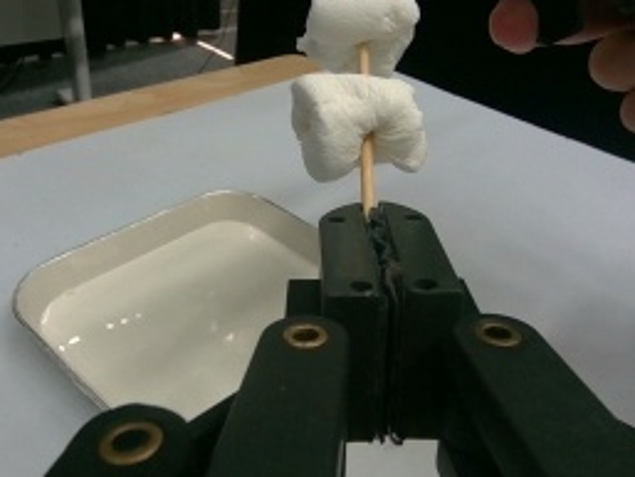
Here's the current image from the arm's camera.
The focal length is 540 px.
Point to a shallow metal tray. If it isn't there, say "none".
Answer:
(166, 307)
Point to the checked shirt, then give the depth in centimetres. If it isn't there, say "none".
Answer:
none
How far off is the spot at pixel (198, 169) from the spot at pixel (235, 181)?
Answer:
About 2.9 cm
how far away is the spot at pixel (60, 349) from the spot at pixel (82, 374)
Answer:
About 1.9 cm
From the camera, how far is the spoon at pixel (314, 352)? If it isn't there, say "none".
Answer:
none
